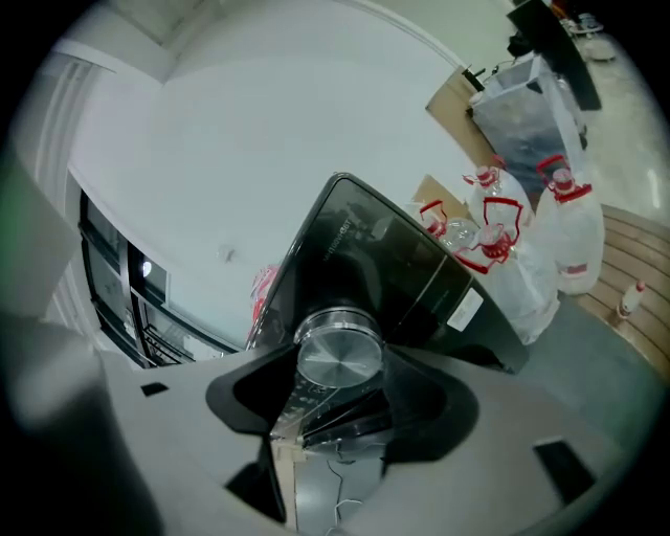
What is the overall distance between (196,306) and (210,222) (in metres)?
1.18

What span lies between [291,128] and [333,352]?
0.95 m

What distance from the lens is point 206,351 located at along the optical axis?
1541mm

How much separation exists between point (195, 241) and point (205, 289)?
0.33 meters

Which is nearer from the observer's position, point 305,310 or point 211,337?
point 305,310

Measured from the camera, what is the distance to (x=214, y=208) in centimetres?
72.2

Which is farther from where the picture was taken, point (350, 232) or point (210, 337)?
point (210, 337)

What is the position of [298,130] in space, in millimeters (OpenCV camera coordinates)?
(-193, -690, 628)

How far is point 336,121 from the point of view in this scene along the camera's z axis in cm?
62.8

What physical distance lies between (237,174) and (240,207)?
0.18 metres

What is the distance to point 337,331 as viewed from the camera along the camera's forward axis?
0.08 metres

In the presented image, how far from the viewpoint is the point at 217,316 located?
4.585 ft

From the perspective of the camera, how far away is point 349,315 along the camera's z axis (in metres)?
0.09

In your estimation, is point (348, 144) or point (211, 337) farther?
point (211, 337)

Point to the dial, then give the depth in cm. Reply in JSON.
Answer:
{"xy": [338, 354], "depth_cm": 8.7}

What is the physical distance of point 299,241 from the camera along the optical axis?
0.09 meters

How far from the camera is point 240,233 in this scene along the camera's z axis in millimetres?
793

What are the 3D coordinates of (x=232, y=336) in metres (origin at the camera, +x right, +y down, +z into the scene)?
(-1.172, 0.756, 1.510)
